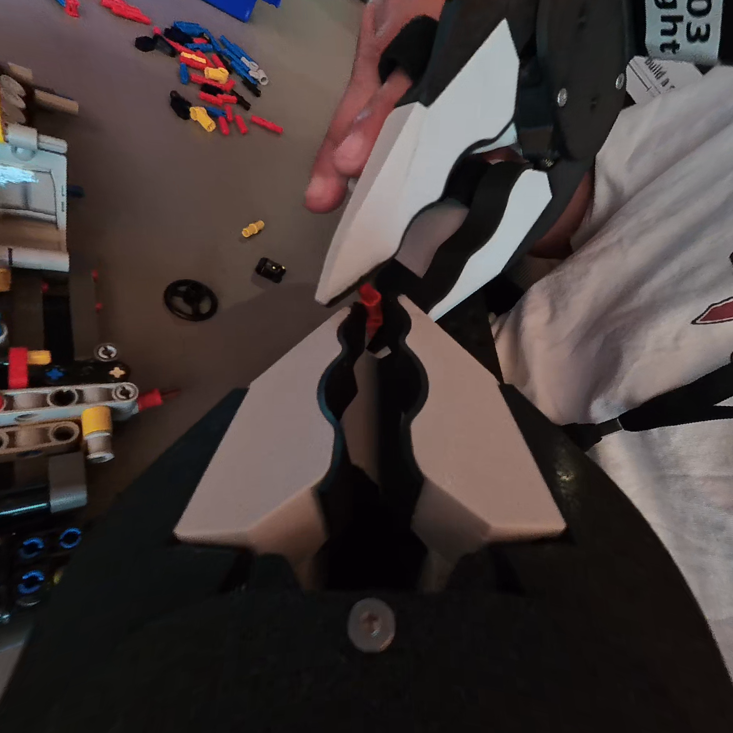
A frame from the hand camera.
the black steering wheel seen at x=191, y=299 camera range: 18.6 centimetres.
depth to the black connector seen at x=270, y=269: 21.9 centimetres.
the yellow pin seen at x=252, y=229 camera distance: 22.9 centimetres.
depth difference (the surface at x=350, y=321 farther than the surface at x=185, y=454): 4.3 centimetres.
